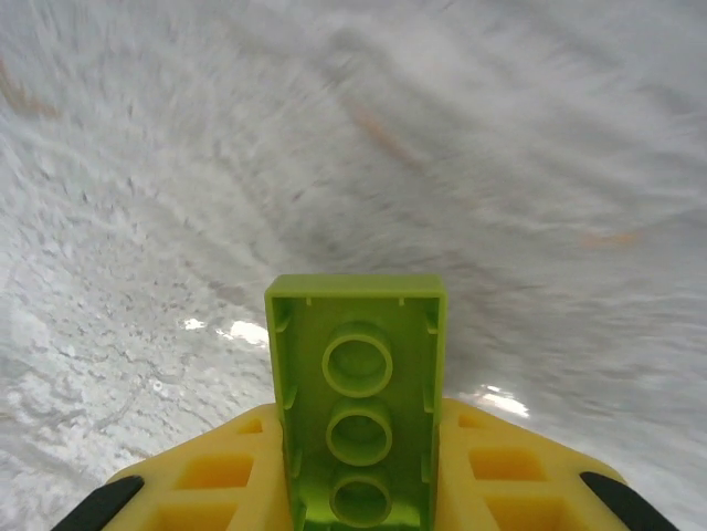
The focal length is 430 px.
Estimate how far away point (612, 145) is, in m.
0.099
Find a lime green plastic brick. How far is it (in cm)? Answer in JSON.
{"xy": [357, 342], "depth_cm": 8.0}
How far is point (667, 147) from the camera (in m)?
0.098
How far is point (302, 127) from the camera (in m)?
0.105
